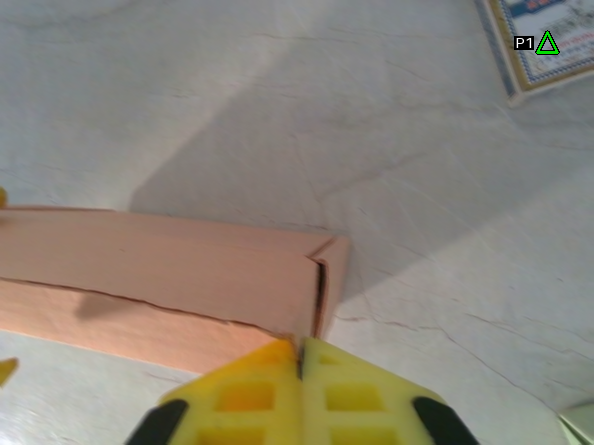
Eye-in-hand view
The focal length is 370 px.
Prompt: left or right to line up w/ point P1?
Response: right

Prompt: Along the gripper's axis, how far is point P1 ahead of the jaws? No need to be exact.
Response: approximately 13 cm

